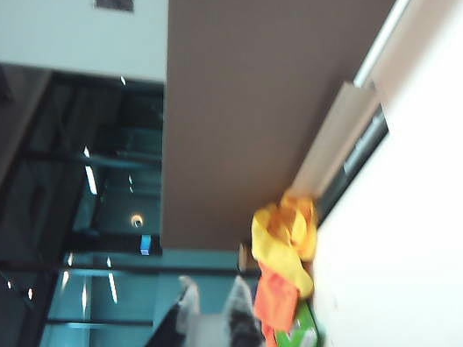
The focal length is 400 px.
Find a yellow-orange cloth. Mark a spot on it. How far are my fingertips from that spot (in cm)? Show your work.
Where the fingertips would meet: at (215, 290), depth ≈ 9.6 cm
Yellow-orange cloth: at (285, 229), depth ≈ 93.7 cm
Ahead = object depth − fingertip depth = 93.7 − 9.6 = 84.1 cm
Right of the fingertips ≈ 8.7 cm
Down from the fingertips ≈ 18.3 cm
Total distance = √(ahead² + right² + down²) = √(84.1² + 8.7² + 18.3²) = 86.5 cm
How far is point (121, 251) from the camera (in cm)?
505.2
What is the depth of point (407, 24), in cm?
57.8
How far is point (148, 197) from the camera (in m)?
5.49
